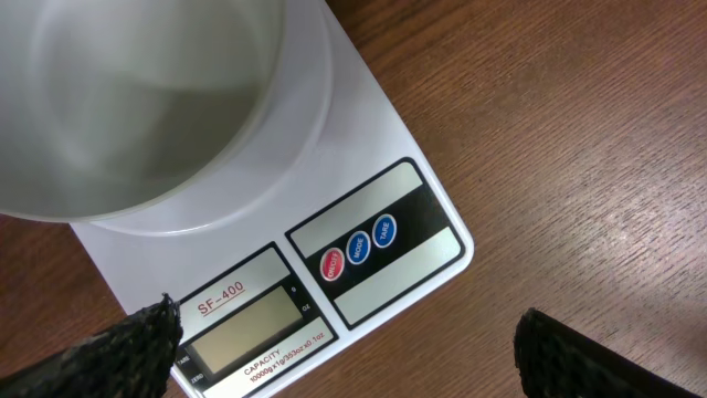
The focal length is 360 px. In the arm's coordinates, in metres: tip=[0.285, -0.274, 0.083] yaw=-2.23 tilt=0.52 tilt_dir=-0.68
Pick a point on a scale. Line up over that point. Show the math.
Scale: pixel (301, 244)
Spot straight below the gripper: (349, 281)
Error right in the image ≈ -0.023 m
Error up in the image ≈ 0.018 m
Image right, in the arm's axes = (cos(yaw), sin(yaw)) = (cos(-2.23), sin(-2.23)) = (-0.612, -0.790)
Image up, in the arm's axes = (-sin(yaw), cos(yaw)) = (0.790, -0.612)
Move = error right × image right + error up × image up = -0.023 × (-0.612, -0.790) + 0.018 × (0.790, -0.612) = (0.028, 0.007) m
Target = tip + move = (0.285, -0.274) + (0.028, 0.007) = (0.313, -0.267) m
Length of the move = √(0.028² + 0.007²) = 0.029 m
Already lined up (within 0.02 m)? 0.029 ≥ 0.02, so no
